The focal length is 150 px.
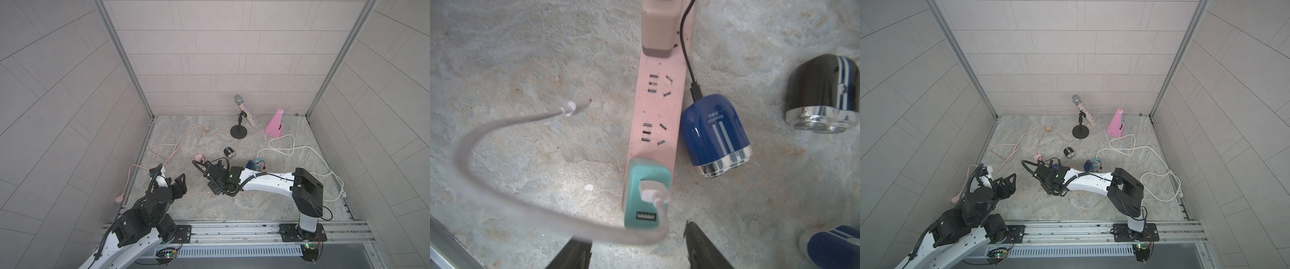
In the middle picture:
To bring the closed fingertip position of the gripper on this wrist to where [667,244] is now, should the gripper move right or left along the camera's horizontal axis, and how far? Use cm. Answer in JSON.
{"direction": "right", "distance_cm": 3.1}

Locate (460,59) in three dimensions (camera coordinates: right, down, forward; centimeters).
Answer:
(-18.7, -8.2, 15.9)

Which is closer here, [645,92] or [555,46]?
[645,92]

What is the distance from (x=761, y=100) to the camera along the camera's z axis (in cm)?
17.4

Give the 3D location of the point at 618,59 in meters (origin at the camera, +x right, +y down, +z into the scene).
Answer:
(-0.022, -0.085, 0.166)

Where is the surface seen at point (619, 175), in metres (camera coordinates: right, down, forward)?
(-0.020, 0.033, 0.164)

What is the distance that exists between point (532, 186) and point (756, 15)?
308mm

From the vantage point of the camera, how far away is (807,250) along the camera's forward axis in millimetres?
161

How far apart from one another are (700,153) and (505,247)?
0.718 feet

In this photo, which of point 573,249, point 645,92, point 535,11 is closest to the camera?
point 573,249

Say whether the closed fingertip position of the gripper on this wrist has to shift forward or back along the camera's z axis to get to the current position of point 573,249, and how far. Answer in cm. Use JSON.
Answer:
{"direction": "back", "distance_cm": 2.6}

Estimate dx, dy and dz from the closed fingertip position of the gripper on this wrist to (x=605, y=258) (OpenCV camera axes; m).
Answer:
(-0.036, 0.065, 0.066)

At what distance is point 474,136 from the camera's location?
0.517 ft

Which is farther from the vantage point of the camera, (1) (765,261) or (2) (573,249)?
(1) (765,261)

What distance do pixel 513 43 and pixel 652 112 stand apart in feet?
0.55

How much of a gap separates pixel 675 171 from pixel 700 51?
12.9cm

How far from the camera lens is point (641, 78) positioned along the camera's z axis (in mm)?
135

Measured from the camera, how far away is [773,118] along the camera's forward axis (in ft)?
0.57

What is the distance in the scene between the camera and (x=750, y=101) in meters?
0.17

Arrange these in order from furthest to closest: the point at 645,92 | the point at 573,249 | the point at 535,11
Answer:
1. the point at 535,11
2. the point at 645,92
3. the point at 573,249

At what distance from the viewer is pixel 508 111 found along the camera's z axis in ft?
0.52

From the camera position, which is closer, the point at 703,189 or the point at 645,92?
the point at 645,92

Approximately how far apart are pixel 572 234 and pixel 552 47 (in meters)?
0.19

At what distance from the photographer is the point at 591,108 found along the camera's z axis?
164 mm

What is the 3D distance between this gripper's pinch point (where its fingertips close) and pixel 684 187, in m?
0.09

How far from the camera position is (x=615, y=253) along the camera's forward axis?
162mm

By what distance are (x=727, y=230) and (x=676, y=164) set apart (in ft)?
0.29
